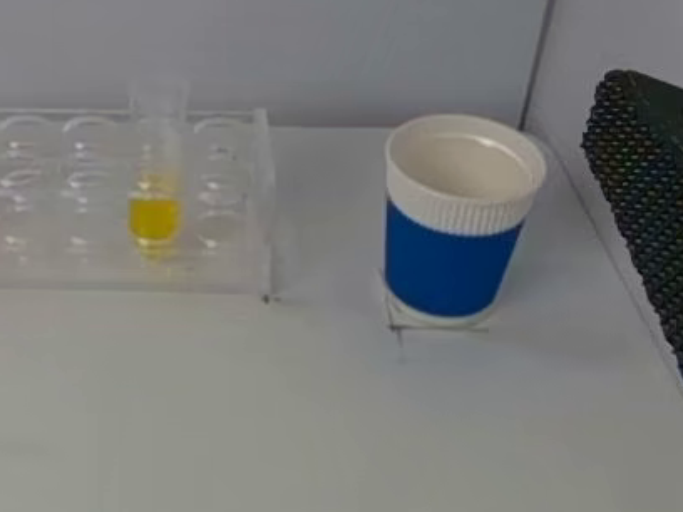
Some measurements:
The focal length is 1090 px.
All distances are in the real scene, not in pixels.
<question>Tell me the distance between point (302, 179) and point (248, 17).</question>
<answer>11.2 cm</answer>
<question>Identify whichever of point (461, 387) and point (245, 133) lies farther from the camera.</question>
<answer>point (245, 133)</answer>
<question>Using depth, how far is point (648, 422) from point (461, 387)?</question>
<answer>8.6 cm</answer>
